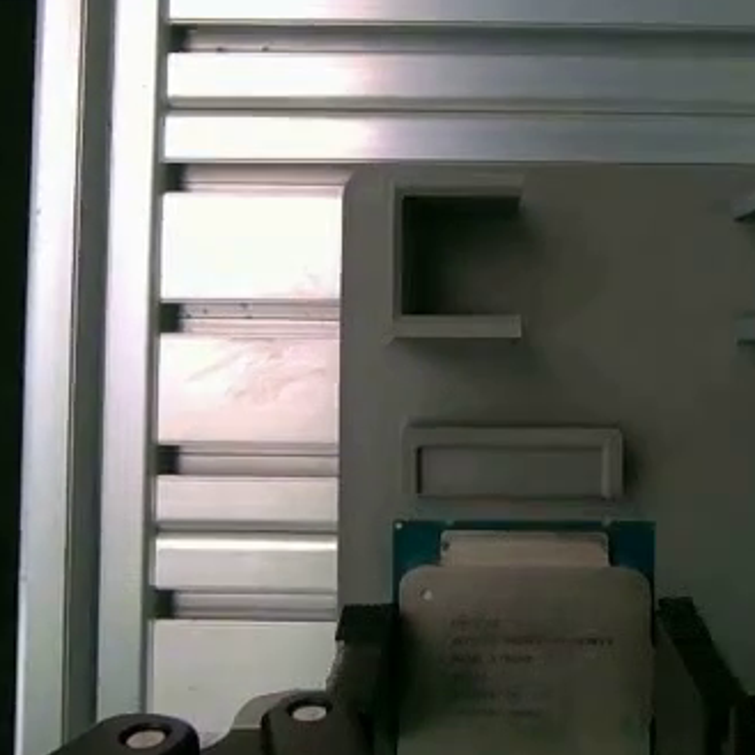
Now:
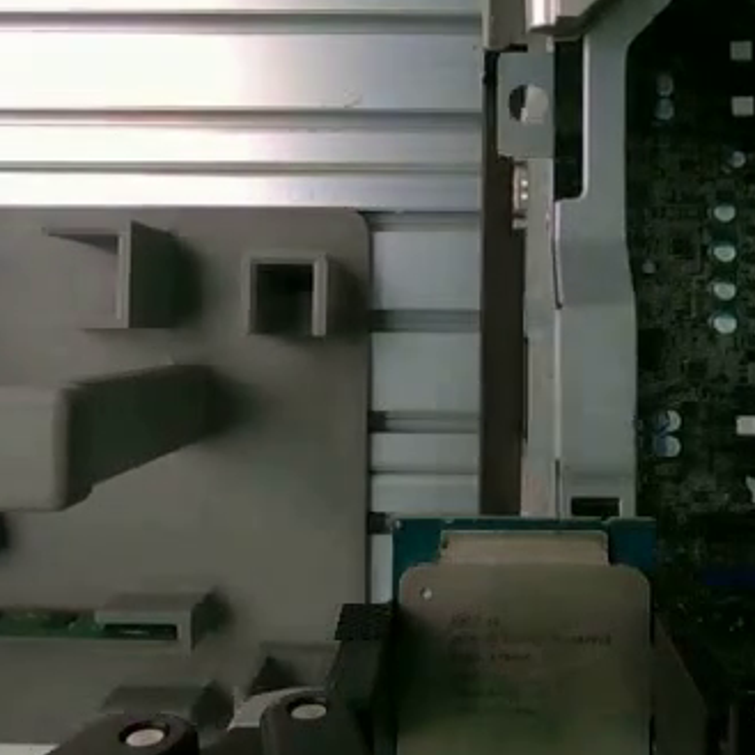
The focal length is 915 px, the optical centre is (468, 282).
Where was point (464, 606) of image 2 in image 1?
moved
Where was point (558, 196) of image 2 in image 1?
out of view
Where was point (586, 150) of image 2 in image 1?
out of view
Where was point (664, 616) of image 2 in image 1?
on the gripper
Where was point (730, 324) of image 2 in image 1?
out of view
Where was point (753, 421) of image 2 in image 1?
out of view
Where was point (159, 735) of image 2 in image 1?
on the gripper
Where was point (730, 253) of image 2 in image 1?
out of view
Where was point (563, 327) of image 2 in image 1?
out of view
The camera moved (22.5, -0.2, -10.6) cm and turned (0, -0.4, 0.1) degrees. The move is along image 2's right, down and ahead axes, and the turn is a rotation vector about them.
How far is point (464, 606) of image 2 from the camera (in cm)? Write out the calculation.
Same point in image 1: it moved, so can't triangulate
Depth by eye ≈ 15.1 cm
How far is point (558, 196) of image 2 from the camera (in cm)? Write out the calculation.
Same point in image 1: out of view, so can't triangulate
Depth by eye ≈ 20.8 cm
